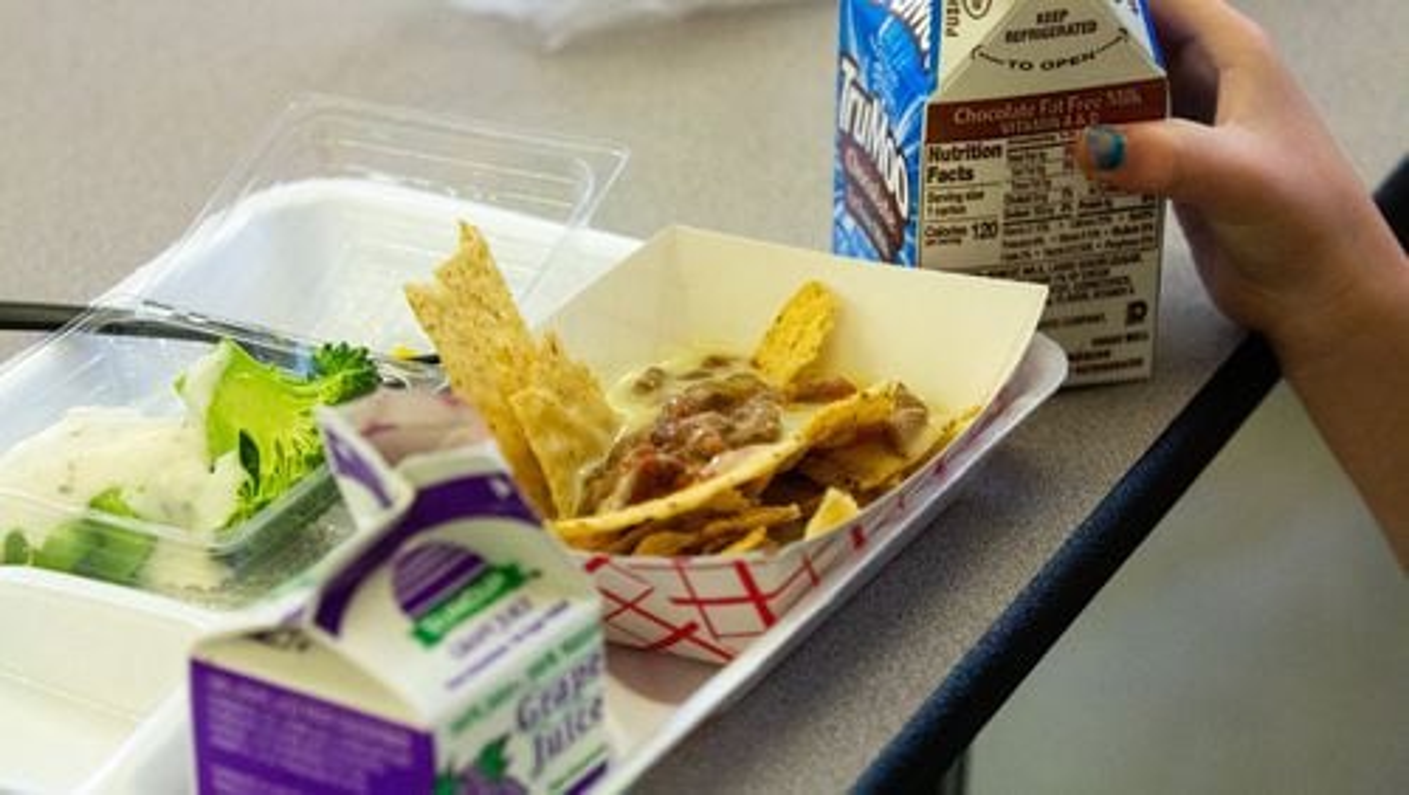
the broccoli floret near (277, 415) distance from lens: 78.3cm
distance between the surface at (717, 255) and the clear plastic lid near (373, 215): 14.4cm
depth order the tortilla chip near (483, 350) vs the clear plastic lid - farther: the clear plastic lid
